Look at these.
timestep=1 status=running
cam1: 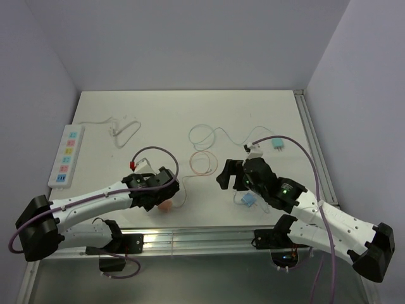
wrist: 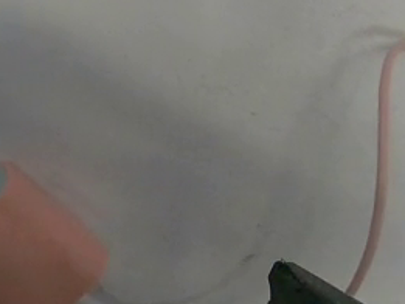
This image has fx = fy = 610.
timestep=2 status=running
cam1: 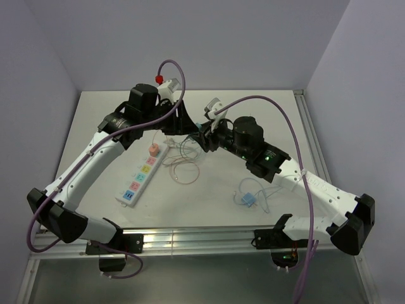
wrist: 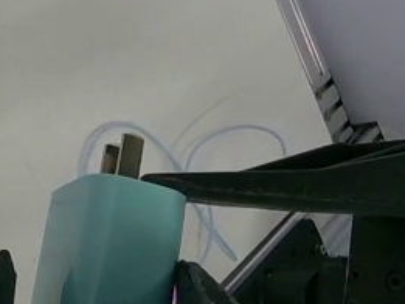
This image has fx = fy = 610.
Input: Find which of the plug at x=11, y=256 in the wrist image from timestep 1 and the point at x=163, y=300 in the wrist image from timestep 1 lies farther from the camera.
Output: point at x=163, y=300 in the wrist image from timestep 1
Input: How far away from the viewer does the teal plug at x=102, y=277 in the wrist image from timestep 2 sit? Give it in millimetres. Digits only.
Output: 134
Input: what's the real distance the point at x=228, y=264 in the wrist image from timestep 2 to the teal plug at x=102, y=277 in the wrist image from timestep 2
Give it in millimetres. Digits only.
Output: 481
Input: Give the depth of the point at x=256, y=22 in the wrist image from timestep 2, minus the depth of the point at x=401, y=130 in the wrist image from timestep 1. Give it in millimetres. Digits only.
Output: 426
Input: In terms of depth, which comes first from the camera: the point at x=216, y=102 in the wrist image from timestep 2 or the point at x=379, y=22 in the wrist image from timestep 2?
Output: point at x=216, y=102 in the wrist image from timestep 2
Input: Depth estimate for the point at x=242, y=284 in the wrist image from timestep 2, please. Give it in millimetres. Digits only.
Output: 607
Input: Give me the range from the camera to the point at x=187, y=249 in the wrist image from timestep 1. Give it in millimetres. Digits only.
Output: 224
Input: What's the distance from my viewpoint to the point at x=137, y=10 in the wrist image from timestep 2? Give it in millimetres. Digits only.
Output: 557
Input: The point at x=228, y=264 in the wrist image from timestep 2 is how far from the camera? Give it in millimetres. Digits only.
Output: 606
